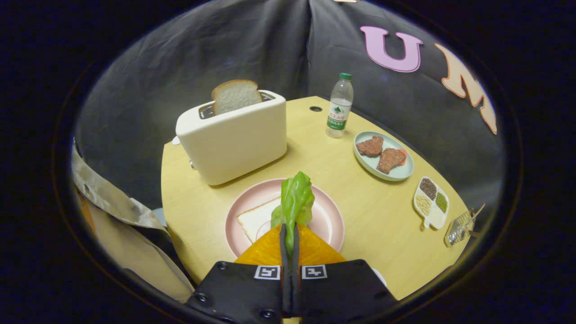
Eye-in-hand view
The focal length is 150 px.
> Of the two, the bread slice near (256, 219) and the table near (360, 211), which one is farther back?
the table
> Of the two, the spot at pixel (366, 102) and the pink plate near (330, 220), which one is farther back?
the spot at pixel (366, 102)
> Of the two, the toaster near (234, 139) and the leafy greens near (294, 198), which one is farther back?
the toaster
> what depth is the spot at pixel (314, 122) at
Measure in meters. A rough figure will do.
0.51m
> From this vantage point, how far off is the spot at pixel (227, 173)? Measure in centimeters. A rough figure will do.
29cm
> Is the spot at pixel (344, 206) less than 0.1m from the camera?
no
